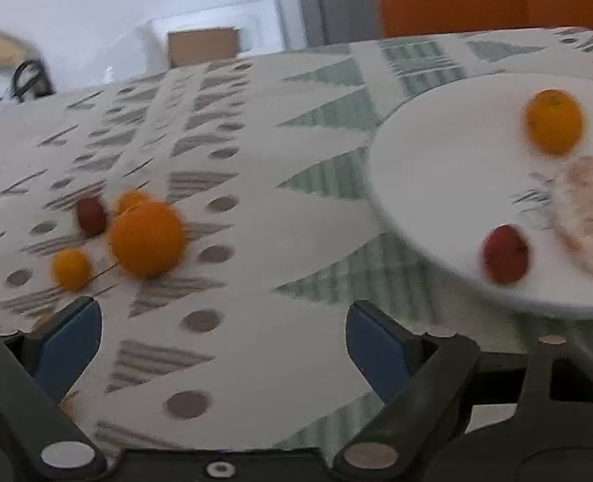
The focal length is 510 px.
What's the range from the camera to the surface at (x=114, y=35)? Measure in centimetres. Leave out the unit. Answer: 165
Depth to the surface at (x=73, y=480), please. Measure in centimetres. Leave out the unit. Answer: 5
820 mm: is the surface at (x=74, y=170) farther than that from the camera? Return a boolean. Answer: False
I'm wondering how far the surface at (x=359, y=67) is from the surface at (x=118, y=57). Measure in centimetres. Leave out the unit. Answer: 133
